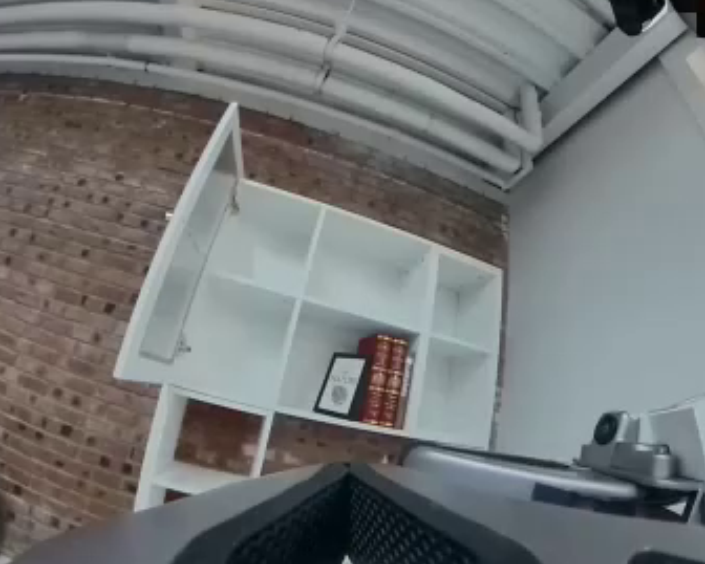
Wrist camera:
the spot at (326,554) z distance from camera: 8.4 centimeters.
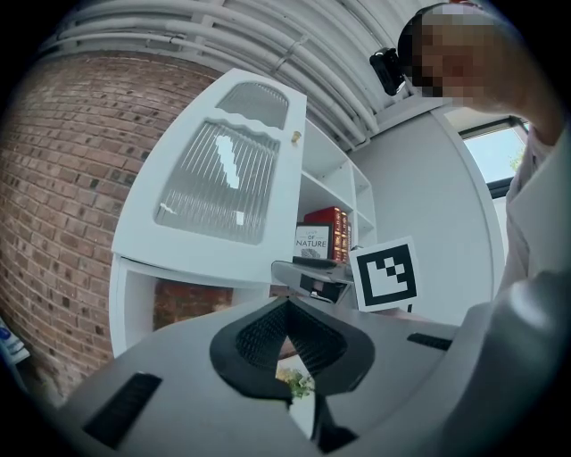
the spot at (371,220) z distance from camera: 75.0 centimeters.
